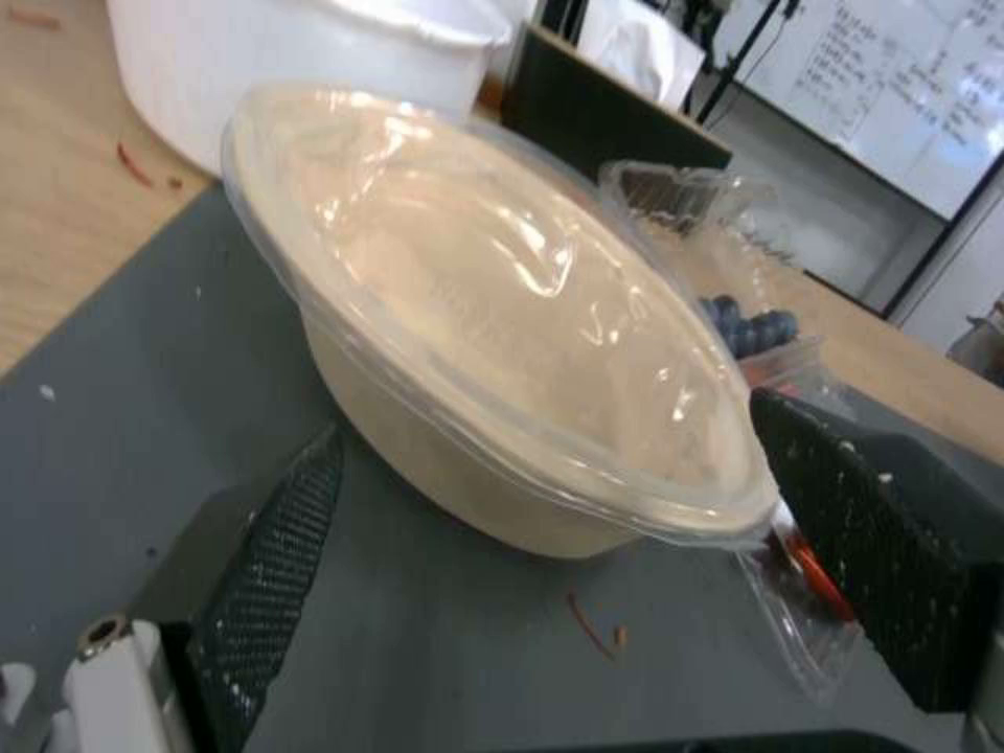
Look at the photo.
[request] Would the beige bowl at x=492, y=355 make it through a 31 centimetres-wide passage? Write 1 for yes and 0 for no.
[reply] 1
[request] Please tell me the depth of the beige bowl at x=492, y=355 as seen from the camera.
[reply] roughly 209 millimetres
